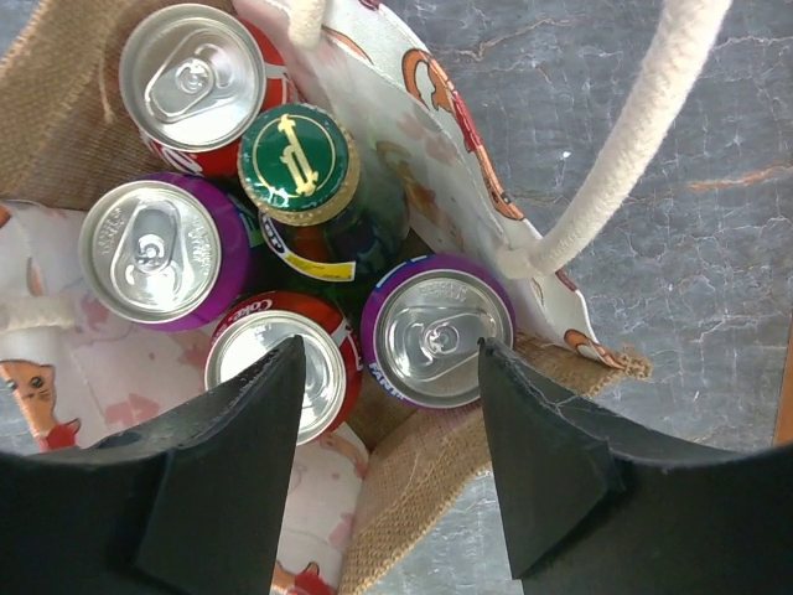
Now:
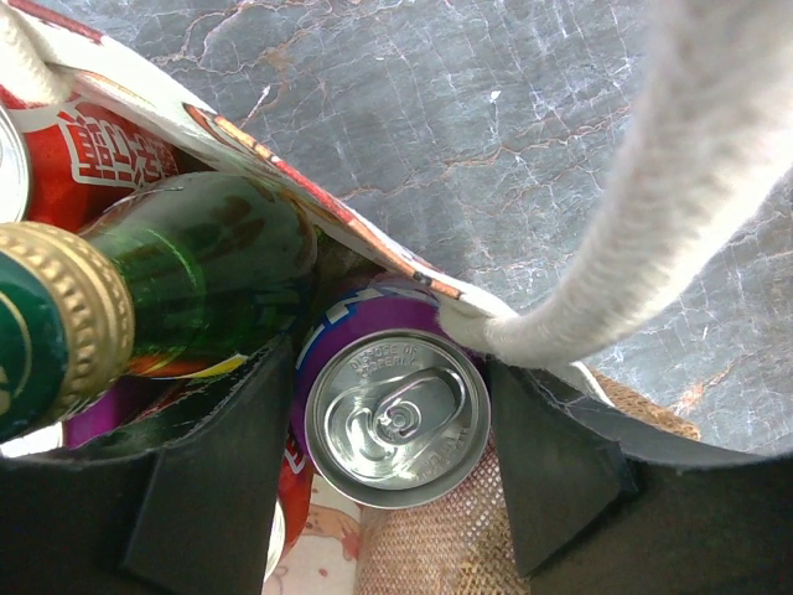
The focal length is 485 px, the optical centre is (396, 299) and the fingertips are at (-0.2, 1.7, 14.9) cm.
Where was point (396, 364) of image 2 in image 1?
[452, 297]
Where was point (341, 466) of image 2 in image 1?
[390, 362]
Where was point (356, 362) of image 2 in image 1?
[424, 288]
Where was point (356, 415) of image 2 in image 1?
[412, 326]
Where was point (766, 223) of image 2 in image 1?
[767, 317]
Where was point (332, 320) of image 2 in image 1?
[413, 260]
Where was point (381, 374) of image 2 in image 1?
[439, 302]
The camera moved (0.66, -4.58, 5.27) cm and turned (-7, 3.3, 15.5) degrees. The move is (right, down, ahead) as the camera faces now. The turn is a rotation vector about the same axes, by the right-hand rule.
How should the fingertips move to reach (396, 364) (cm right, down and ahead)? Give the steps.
In image 1: (452, 297)
Lens distortion: small
Corrected for the turn = (452, 297) rotated by (7, -3.3, -15.5) degrees = (414, 227)
Shift in y = 227 − 364 = -137 px
Pixels from centre = 227 − 299 = -72 px
Depth = (focal length × move down − pixels from centre × move ahead) ÷ shift = (485 × (-4.58) − (-72) × 5.27) ÷ (-137) = (-2221.3 − (-379.44)) ÷ (-137) = -1841.86 ÷ (-137) = 13.4 cm
Right of the camera = (x − centre x) × depth ÷ focal length = (396 − 396) × 13.4 ÷ 485 = 0.0 cm
Down from the camera = (y − centre y) × depth ÷ focal length = (364 − 299) × 13.4 ÷ 485 = 1.8 cm
From the fingertips = (right, down, depth) − fingertips = (0.0, 1.8, 13.4) − (-0.2, 1.7, 14.9) = (0.2, 0.1, -1.5) cm
Between the fingers? maybe
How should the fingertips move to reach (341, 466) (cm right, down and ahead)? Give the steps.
In image 1: (390, 362)
Lens distortion: small
Corrected for the turn = (390, 362) rotated by (7, -3.3, -15.5) degrees = (372, 306)
Shift in y = 306 − 466 = -160 px
Pixels from centre = 306 − 299 = 7 px
Depth = (focal length × move down − pixels from centre × move ahead) ÷ shift = (485 × (-4.58) − 7 × 5.27) ÷ (-160) = (-2221.3 − 36.89) ÷ (-160) = -2258.19 ÷ (-160) = 14.1 cm
Right of the camera = (x − centre x) × depth ÷ focal length = (341 − 396) × 14.1 ÷ 485 = -1.6 cm
Down from the camera = (y − centre y) × depth ÷ focal length = (466 − 299) × 14.1 ÷ 485 = 4.9 cm
From the fingertips = (right, down, depth) − fingertips = (-1.6, 4.9, 14.1) − (-0.2, 1.7, 14.9) = (-1.4, 3.2, -0.8) cm
Between the fingers? maybe
